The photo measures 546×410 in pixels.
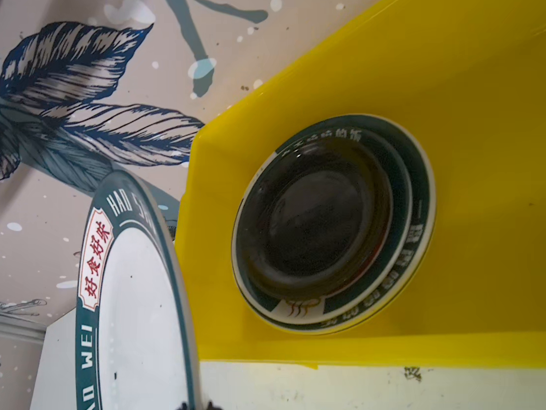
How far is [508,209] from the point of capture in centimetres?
26.7

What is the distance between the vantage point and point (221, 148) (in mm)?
390

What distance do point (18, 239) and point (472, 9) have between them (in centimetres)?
64.3

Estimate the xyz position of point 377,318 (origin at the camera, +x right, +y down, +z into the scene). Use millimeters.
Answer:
(79, 86, 284)

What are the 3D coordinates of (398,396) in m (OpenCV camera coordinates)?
(0.088, 0.132, 0.258)

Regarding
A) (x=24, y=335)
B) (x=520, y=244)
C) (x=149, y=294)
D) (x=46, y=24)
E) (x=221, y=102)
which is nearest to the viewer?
(x=149, y=294)

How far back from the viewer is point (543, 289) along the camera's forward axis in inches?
9.45

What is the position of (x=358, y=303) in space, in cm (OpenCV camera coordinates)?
(6.1, 7.1, 26.6)

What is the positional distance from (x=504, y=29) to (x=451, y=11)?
0.044 metres

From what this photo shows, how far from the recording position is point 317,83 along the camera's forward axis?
329mm

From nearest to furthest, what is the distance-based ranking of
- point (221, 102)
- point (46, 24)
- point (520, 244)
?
point (520, 244) < point (46, 24) < point (221, 102)

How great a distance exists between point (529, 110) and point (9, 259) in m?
0.734

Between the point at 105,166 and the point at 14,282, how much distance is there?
41.6 cm

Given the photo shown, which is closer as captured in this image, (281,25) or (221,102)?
(281,25)

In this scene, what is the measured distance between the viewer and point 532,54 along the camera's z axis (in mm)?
301

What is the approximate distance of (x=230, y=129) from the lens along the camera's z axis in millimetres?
373

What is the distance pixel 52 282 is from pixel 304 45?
63.0 cm

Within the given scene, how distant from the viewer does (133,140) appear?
39.3 centimetres

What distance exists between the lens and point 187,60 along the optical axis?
33.5 cm

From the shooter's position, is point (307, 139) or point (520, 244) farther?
point (307, 139)

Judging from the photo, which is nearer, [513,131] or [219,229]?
[513,131]

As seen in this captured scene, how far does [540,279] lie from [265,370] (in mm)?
217

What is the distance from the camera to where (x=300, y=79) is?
324 mm
